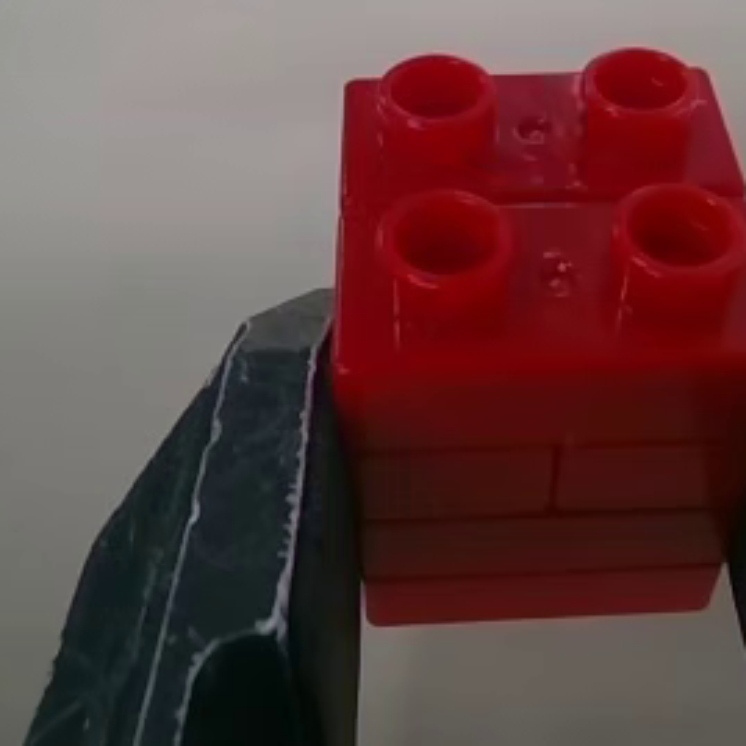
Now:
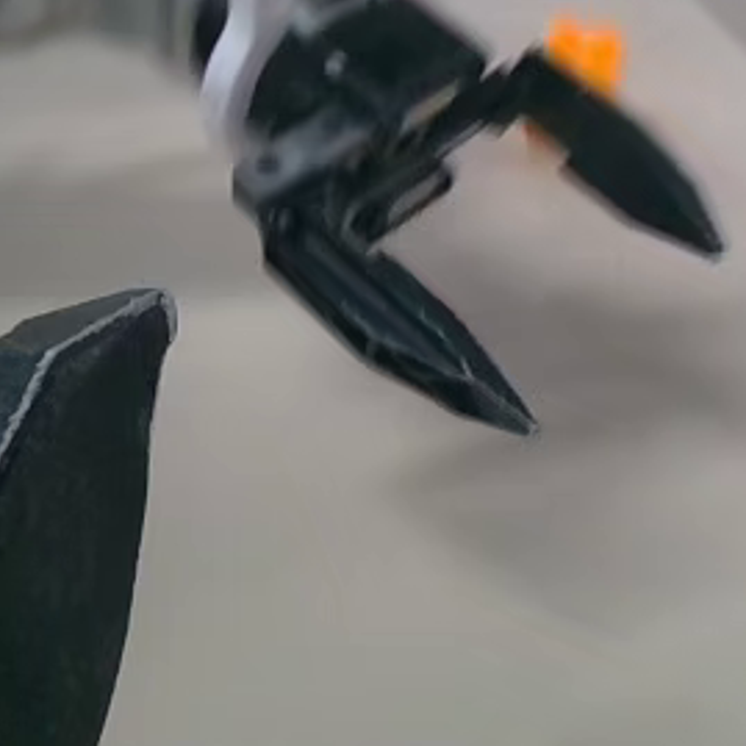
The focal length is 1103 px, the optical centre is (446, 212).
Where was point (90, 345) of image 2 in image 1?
on the gripper
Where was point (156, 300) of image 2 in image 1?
on the gripper
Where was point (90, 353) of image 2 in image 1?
on the gripper
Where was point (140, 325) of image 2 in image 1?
on the gripper
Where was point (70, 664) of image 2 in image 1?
on the gripper
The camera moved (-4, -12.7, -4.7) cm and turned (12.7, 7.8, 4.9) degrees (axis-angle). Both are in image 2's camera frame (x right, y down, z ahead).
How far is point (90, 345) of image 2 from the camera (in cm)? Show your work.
In image 1: it moves with the camera, so can't triangulate
Depth by eye: about 8.0 cm
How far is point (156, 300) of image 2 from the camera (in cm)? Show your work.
In image 1: it moves with the camera, so can't triangulate
Depth by eye: about 9.9 cm
